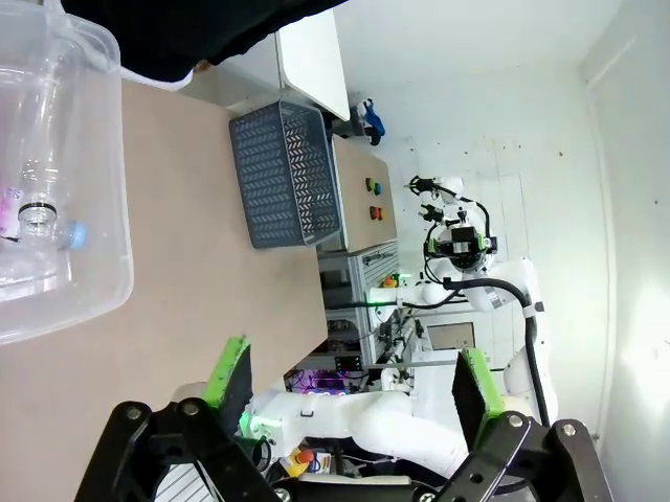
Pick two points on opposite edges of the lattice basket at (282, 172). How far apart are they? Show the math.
Physical span: about 28.4 cm
Opposite edges: (274, 102), (298, 245)
Span in the image = sqrt((298 - 274)^2 + (245 - 102)^2) = 145 px
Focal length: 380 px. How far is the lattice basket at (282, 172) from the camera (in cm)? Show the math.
Depth = focal length * physical span / span in the image = 380 * 28.4 / 145 = 74.4 cm
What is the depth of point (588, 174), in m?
2.687
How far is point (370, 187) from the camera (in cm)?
235.3
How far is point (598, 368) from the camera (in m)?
2.778
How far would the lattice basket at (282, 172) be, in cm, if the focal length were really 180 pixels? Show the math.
Depth = focal length * physical span / span in the image = 180 * 28.4 / 145 = 35.3 cm
